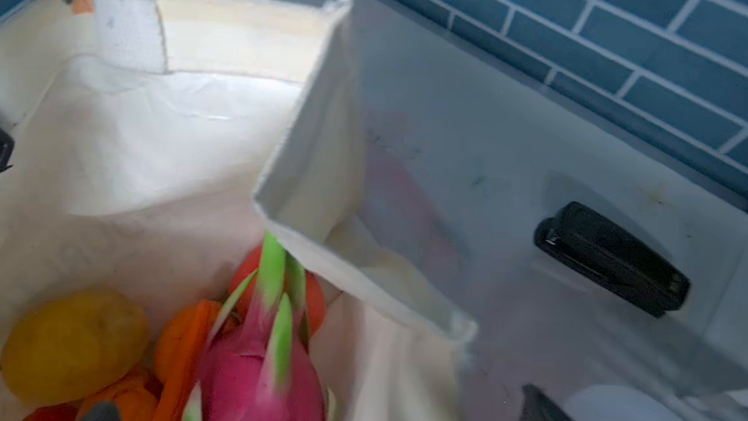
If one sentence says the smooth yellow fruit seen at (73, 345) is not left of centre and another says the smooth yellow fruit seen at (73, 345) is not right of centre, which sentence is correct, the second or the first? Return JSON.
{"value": "the second"}
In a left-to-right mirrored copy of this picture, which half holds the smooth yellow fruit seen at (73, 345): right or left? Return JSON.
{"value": "right"}
